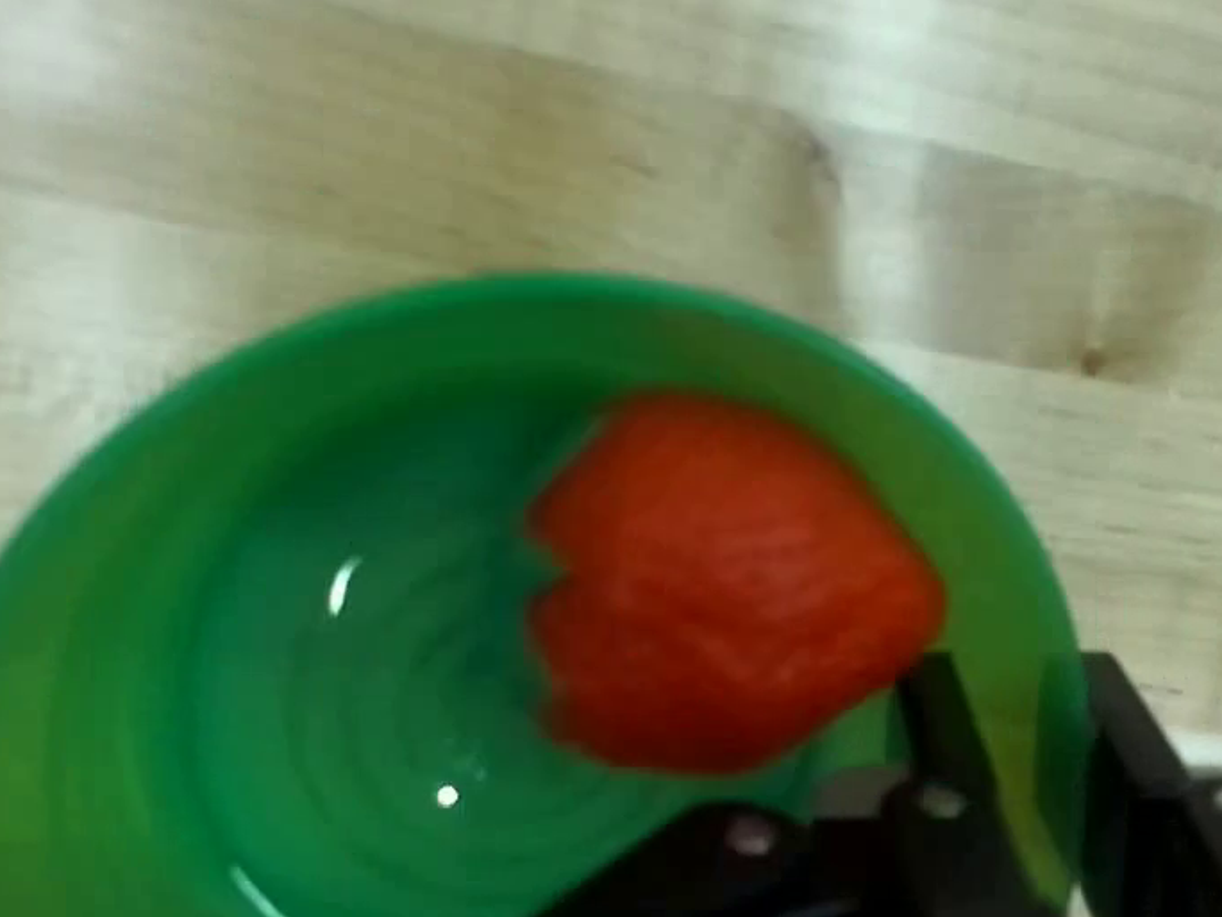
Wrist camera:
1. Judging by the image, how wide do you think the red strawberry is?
Approximately 4.4 centimeters.
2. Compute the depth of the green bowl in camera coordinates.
I'd say 14.5 centimeters.
